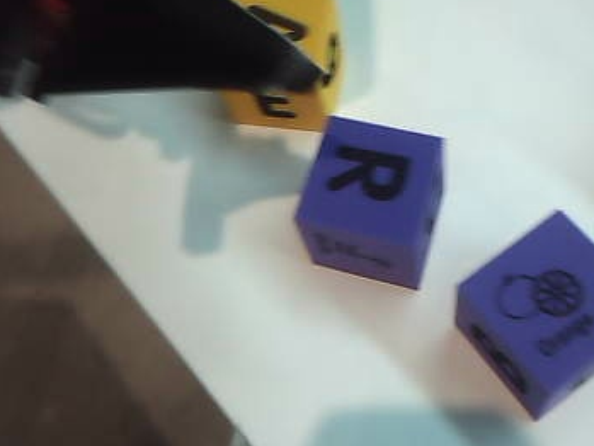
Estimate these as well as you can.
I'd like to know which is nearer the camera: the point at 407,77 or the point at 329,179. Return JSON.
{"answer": "point at 329,179"}

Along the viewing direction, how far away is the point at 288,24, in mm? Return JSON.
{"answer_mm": 349}

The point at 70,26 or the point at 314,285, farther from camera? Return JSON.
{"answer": "point at 314,285"}

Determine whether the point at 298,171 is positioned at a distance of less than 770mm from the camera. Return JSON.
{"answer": true}

